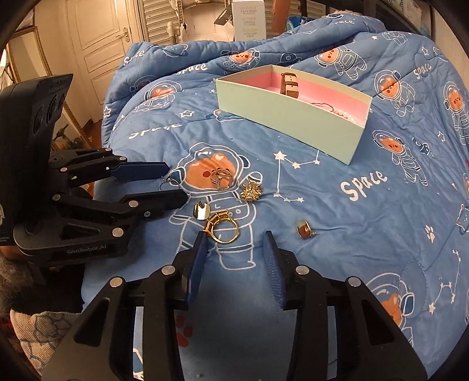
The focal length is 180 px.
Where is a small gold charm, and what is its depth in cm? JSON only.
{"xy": [251, 193], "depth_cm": 14.4}
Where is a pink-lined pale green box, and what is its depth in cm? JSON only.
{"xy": [249, 94], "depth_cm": 20.0}
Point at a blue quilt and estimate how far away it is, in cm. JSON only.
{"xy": [377, 196], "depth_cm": 13.7}
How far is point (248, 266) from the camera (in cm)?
10.8
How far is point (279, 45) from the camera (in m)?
0.300
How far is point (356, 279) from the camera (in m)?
0.061
